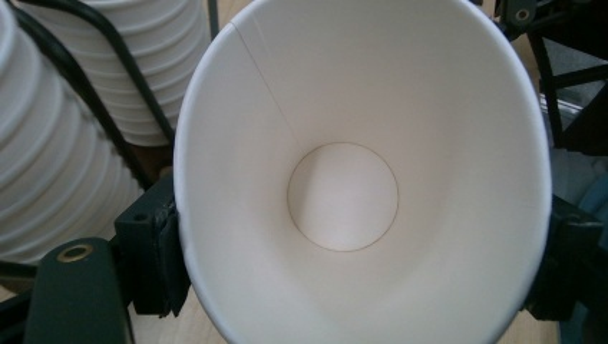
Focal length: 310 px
Do you have the cup in sight? Write 1 for yes and 0 for no. 1
